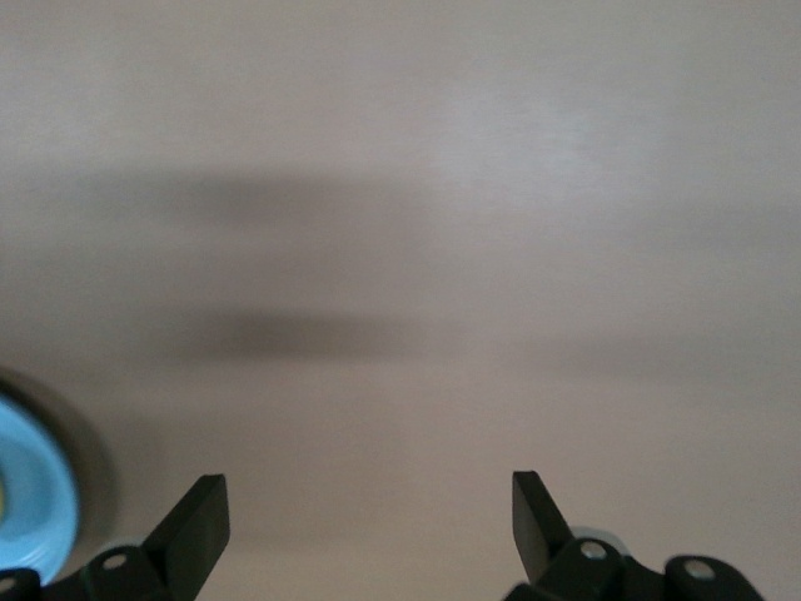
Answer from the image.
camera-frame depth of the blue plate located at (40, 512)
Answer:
0.351 meters
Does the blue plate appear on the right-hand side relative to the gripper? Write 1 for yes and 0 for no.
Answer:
0
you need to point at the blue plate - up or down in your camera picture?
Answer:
down
